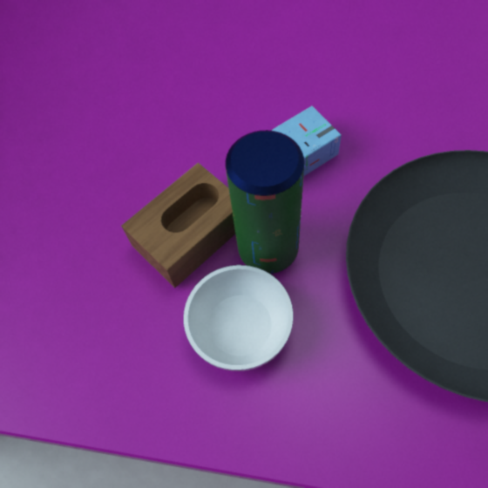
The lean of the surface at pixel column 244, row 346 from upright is 90 degrees.
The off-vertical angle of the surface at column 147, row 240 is 90 degrees.
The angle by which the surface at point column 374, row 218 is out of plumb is 58 degrees.
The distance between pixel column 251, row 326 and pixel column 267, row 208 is 11.9 centimetres.
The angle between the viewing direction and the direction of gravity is 27 degrees.
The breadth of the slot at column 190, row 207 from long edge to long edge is 2.7 centimetres.
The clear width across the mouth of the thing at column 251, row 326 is 7.9 centimetres.
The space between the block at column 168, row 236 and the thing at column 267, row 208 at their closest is 0.5 centimetres.
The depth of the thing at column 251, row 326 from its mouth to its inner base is 2.4 centimetres.
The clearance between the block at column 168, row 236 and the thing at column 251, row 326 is 2.2 centimetres.
